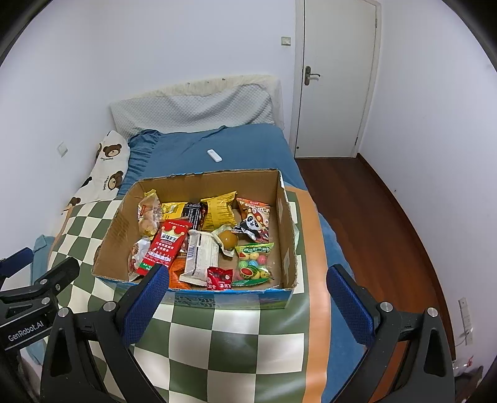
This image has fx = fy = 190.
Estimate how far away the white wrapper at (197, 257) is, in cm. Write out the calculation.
Actual span ≈ 5.9 cm
Endpoints: (186, 255), (218, 262)
Apparent span = √((218 − 186)² + (262 − 255)²) = 33 px
Distance from the camera = focal length × actual span / apparent span = 190 × 5.9 / 33 = 34.0 cm
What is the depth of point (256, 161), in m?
1.18
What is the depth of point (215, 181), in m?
0.40
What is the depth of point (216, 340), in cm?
26.2
